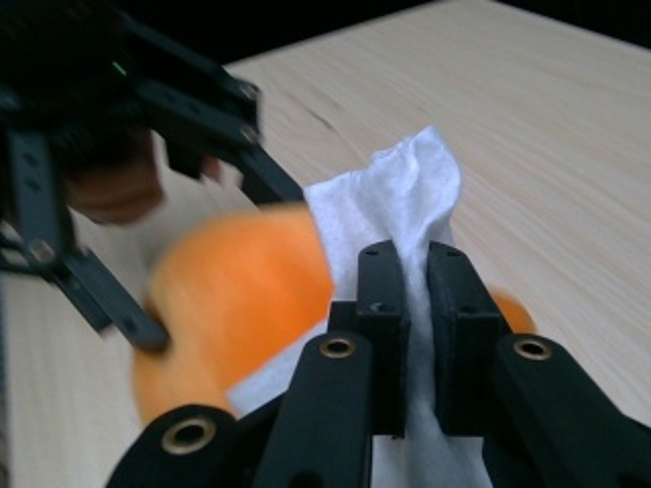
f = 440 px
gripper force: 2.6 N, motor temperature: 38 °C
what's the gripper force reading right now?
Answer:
2.6 N
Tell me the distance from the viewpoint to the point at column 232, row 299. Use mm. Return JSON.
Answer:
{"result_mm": 117}
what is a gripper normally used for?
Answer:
it's used for grabbing and holding things.
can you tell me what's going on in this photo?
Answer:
a black gripper is holding a white wipe near a blurry, rounded orange object on a light wooden table, with another black gripper reaching in from the left.
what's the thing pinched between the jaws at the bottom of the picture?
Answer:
it's a thin, crumpled white cloth or wipe.
